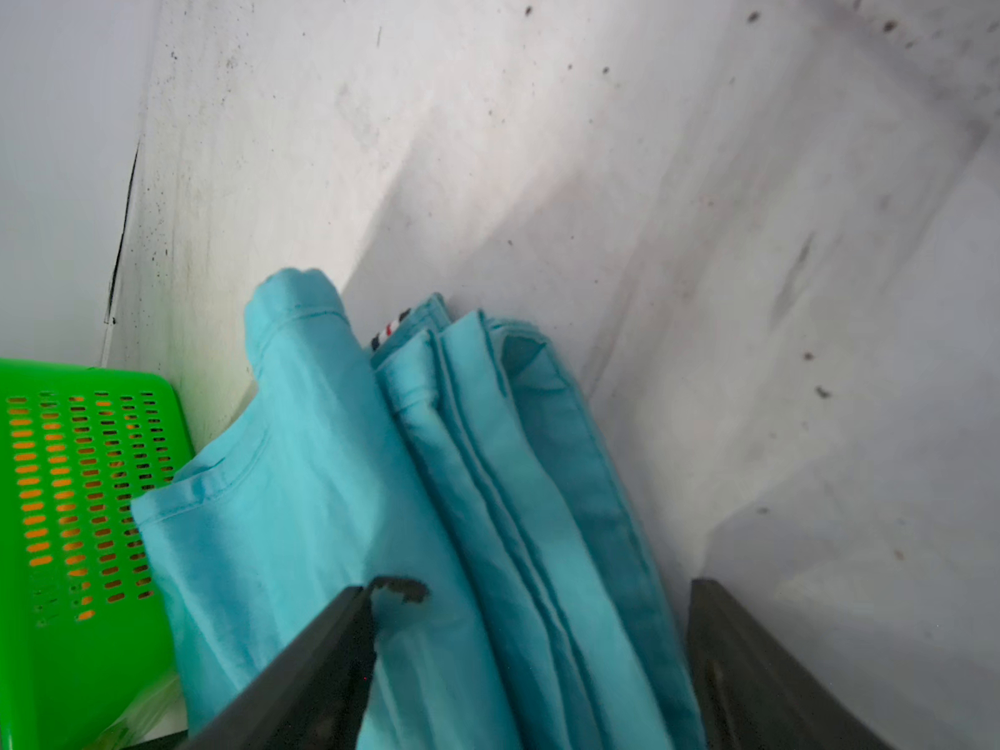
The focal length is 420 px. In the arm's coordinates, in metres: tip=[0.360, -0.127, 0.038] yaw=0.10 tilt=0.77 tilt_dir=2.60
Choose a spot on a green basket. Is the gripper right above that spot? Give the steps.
Green basket: pixel (77, 435)
Going straight down, the gripper lands at: (529, 610)
Error right in the image ≈ -0.312 m
Error up in the image ≈ 0.006 m
Image right, in the arm's axes = (cos(yaw), sin(yaw)) = (cos(0.10), sin(0.10)) = (0.995, 0.100)
Image up, in the arm's axes = (-sin(yaw), cos(yaw)) = (-0.100, 0.995)
Move = error right * image right + error up * image up = -0.312 * (0.995, 0.100) + 0.006 * (-0.100, 0.995) = (-0.311, -0.025) m
New position = tip + move = (0.360, -0.127) + (-0.311, -0.025) = (0.049, -0.152) m
Length of the move = sqrt((-0.311)^2 + (-0.025)^2) = 0.312 m
Lined up (within 0.02 m)? 0.312 >= 0.02, so no
